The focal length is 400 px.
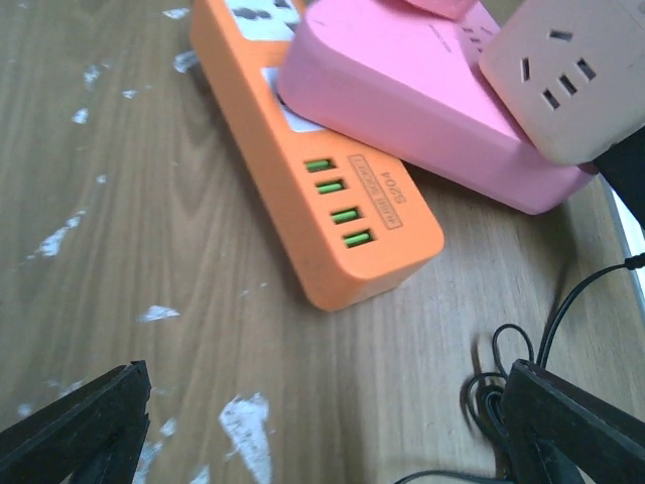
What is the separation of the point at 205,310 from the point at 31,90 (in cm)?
14.9

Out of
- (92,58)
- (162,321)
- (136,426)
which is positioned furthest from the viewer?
(92,58)

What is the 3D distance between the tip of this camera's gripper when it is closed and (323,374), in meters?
0.066

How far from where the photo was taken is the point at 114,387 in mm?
80

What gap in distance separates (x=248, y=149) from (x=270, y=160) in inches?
0.75

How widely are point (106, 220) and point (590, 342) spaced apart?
218 mm

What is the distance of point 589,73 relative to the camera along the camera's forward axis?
12.2 cm

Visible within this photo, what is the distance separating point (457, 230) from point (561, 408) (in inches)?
4.69

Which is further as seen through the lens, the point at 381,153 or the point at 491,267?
the point at 491,267

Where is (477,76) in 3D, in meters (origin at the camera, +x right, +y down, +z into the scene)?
(0.061, -0.067, 0.154)

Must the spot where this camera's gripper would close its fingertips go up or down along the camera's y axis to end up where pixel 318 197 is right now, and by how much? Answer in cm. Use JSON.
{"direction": "up", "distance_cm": 5.1}

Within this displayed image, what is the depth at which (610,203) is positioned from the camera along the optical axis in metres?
0.189

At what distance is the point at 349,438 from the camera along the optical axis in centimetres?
15.1

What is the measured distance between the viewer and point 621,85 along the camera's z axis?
11.6cm

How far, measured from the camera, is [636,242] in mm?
182

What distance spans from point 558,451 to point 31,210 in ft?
0.697

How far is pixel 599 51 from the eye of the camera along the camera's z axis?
11.9cm

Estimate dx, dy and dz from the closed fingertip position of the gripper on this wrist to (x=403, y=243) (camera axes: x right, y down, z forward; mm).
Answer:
(28, -35, 44)

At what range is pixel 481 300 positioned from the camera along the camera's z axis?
17.1 cm

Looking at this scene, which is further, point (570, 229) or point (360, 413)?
point (570, 229)

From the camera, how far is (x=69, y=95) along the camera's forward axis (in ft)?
0.653

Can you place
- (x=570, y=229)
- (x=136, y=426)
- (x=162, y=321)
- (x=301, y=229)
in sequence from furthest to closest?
(x=570, y=229), (x=162, y=321), (x=301, y=229), (x=136, y=426)

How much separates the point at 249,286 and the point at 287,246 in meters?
0.029

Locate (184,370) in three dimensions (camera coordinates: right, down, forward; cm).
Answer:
(-5.4, 5.0, 15.7)

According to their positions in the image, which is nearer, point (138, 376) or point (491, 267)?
point (138, 376)

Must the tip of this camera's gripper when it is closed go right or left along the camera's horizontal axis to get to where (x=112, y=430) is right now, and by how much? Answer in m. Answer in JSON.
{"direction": "left", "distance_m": 0.043}

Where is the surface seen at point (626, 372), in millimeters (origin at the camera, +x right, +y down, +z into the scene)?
(127, 53, 163)
